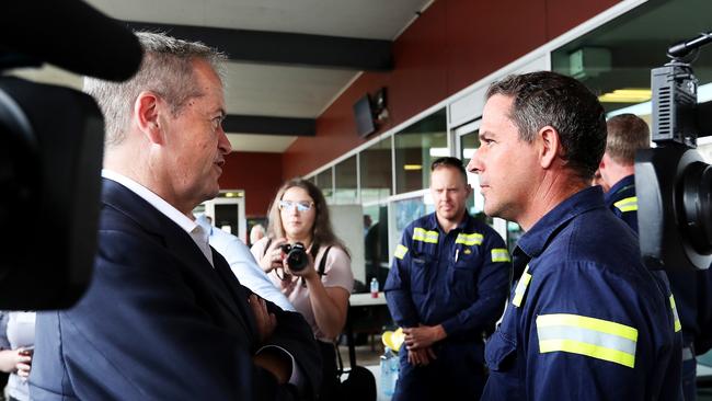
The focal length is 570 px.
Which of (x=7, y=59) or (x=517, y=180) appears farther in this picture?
(x=517, y=180)

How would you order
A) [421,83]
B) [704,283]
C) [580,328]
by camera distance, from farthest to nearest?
1. [421,83]
2. [704,283]
3. [580,328]

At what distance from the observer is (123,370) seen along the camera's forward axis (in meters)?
0.79

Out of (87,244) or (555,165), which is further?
(555,165)

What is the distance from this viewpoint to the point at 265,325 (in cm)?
120

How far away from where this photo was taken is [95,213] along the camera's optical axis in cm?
37

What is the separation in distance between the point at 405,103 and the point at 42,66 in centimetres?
567

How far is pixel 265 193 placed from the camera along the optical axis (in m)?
13.8

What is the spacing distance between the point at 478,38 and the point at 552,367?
3700 mm

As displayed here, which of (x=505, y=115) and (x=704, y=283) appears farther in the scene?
(x=704, y=283)

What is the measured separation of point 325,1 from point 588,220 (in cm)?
450

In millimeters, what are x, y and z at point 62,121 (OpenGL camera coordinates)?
(-176, 48, -344)

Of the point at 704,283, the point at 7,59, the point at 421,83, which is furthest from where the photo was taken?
the point at 421,83

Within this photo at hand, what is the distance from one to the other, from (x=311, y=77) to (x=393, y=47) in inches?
74.3

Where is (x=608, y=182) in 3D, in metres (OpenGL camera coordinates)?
(0.93, 0.07, -2.10)

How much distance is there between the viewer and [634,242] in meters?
1.07

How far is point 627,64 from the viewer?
2.84m

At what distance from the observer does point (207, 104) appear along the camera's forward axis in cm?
107

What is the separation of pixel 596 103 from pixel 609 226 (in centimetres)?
30

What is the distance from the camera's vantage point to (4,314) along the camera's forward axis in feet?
6.75

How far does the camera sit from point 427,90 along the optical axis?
5.31m

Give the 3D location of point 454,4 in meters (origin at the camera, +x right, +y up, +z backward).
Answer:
(0.81, 1.61, -4.70)

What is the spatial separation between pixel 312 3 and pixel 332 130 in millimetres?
4006
